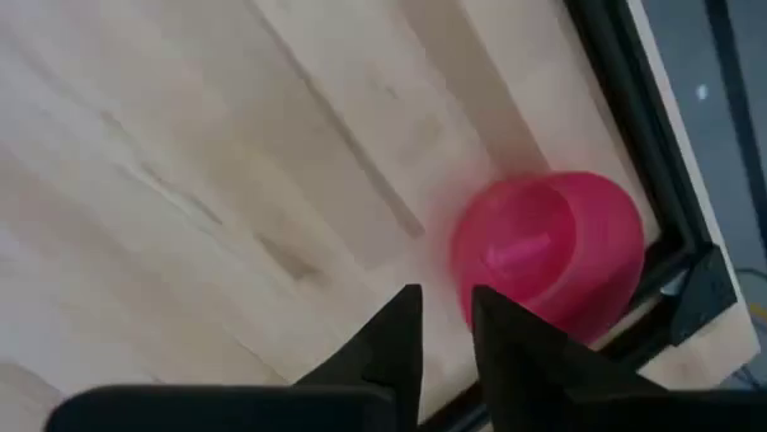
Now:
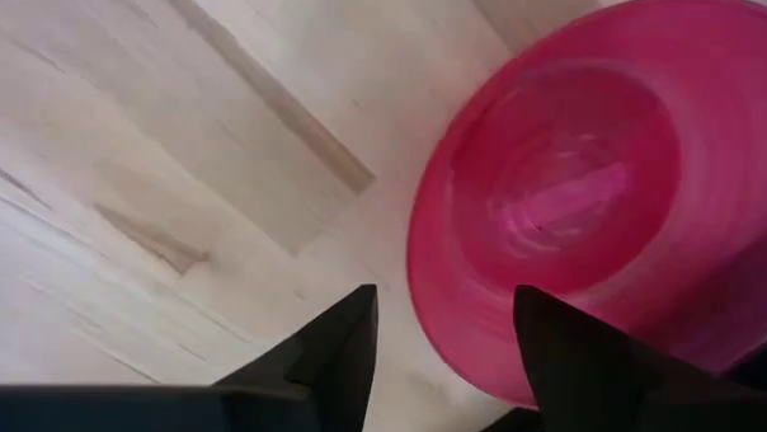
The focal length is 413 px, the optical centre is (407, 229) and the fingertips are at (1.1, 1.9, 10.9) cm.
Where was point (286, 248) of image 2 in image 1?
[363, 267]
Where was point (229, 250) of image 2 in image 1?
[330, 268]
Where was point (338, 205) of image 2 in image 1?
[401, 244]
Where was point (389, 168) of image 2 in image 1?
[433, 227]
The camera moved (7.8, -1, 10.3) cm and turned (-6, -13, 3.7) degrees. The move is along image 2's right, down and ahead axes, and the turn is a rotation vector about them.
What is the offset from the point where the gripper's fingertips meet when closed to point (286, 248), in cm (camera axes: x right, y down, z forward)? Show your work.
Match in image 1: (363, 267)
Lens distortion: small
With the camera's turn undone = (363, 267) rotated by (6, 13, -3.7) degrees = (458, 223)
Shift in x = 458 - 286 = 172 px
Pixels from centre = 458 - 407 = 51 px
Depth = (focal length × move right - pixels from centre × move ahead) / shift = (413 × 7.8 - 51 × 10.3) / 172 = (3221.4 - 525.3) / 172 = 2696.1 / 172 = 15.7 cm
Right of the camera = (x - centre x) × depth / focal length = (286 - 407) × 15.7 / 413 = -4.6 cm
Down from the camera = (y - centre y) × depth / focal length = (248 - 229) × 15.7 / 413 = 0.7 cm
Offset = (right, down, depth) - fingertips = (-4.6, 0.7, 15.7) - (1.1, 1.9, 10.9) = (-5.7, -1.2, 4.8) cm
Would closing now pinch that exact spot? no
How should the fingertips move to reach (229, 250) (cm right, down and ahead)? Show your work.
Match in image 1: (330, 268)
Lens distortion: small
With the camera's turn undone = (330, 268) rotated by (6, 13, -3.7) degrees = (426, 226)
Shift in x = 426 - 229 = 197 px
Pixels from centre = 426 - 407 = 19 px
Depth = (focal length × move right - pixels from centre × move ahead) / shift = (413 × 7.8 - 19 × 10.3) / 197 = (3221.4 - 195.7) / 197 = 3025.7 / 197 = 15.4 cm
Right of the camera = (x - centre x) × depth / focal length = (229 - 407) × 15.4 / 413 = -6.6 cm
Down from the camera = (y - centre y) × depth / focal length = (250 - 229) × 15.4 / 413 = 0.8 cm
Offset = (right, down, depth) - fingertips = (-6.6, 0.8, 15.4) - (1.1, 1.9, 10.9) = (-7.7, -1.1, 4.5) cm
Would closing now pinch that exact spot? no
